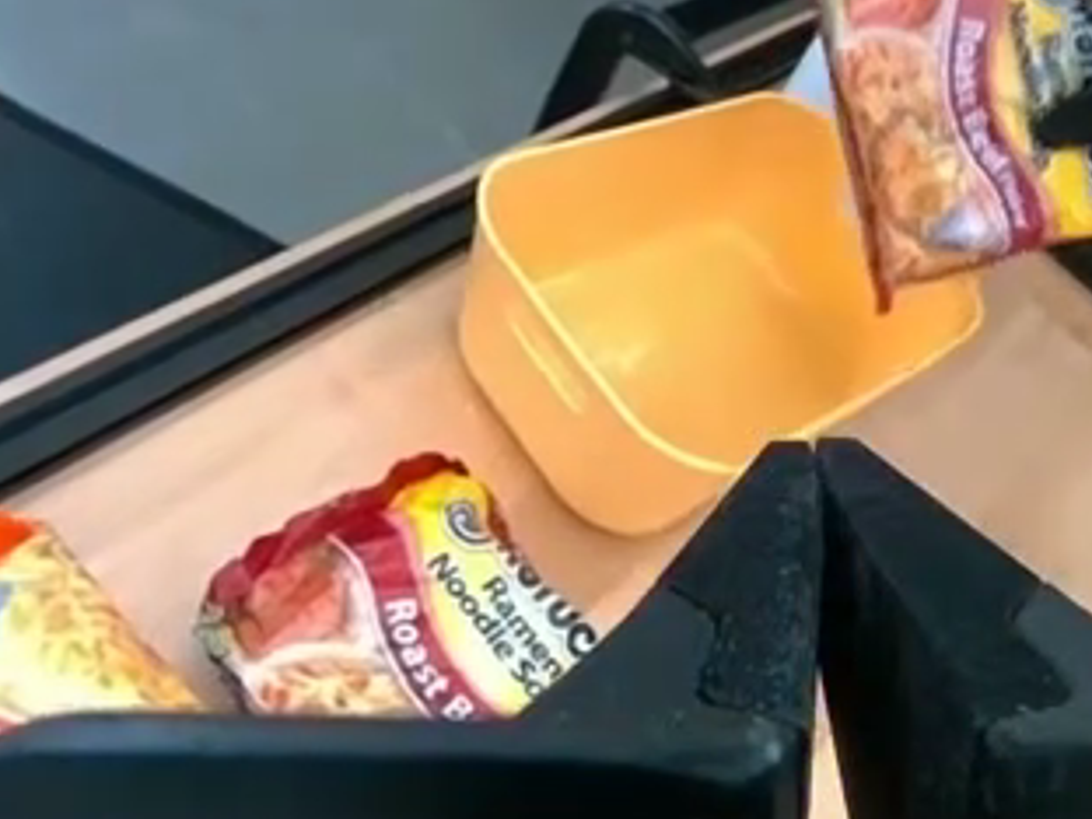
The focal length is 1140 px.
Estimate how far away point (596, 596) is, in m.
0.41
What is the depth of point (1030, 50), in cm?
42.9
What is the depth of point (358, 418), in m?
0.42
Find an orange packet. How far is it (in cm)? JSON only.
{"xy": [964, 40], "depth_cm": 42.9}
